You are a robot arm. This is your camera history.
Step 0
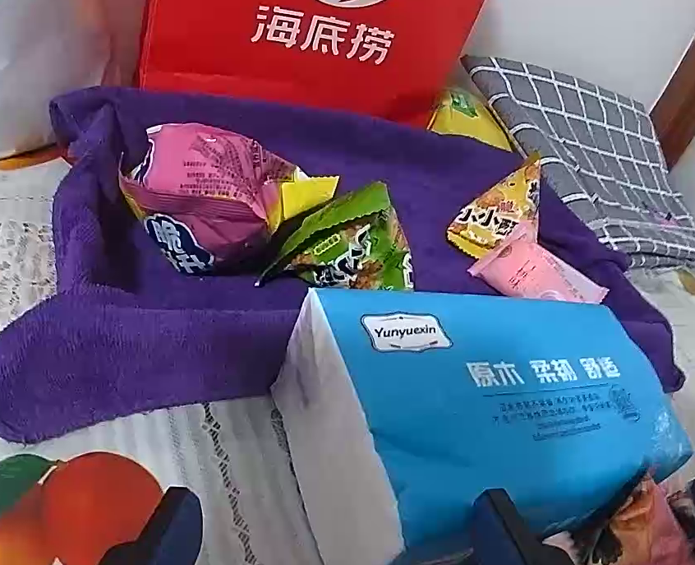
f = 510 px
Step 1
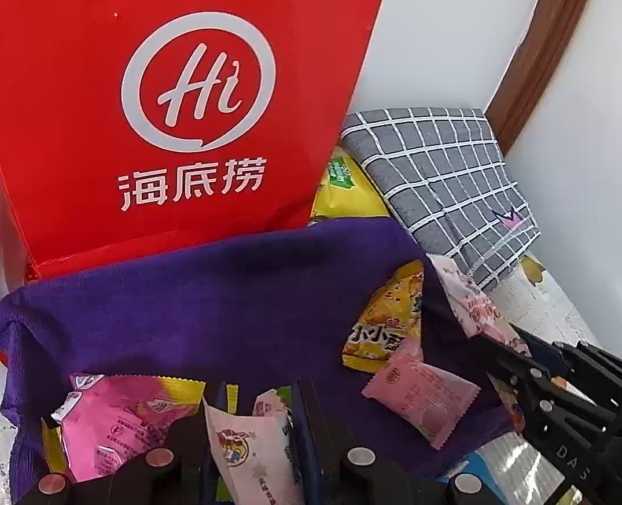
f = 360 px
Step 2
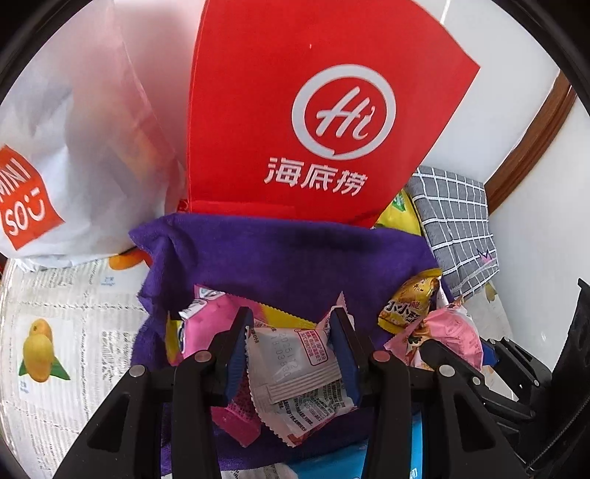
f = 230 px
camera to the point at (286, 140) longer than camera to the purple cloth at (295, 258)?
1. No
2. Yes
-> 1.
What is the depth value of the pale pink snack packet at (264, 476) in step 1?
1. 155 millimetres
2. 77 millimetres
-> 2.
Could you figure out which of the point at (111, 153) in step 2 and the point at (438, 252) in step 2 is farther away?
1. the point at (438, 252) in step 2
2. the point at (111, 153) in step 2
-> 1.
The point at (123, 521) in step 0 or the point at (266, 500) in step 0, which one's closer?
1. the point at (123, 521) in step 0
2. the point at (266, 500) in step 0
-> 1.
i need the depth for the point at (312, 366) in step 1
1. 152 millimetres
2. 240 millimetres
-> 2.
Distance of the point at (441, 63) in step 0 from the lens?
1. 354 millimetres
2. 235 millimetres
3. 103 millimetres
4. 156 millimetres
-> 1.
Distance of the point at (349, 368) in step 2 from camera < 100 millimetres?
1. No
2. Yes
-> 2.
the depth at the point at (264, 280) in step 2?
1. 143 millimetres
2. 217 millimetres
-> 2.
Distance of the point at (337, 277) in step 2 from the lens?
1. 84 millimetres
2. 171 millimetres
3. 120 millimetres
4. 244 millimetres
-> 4.
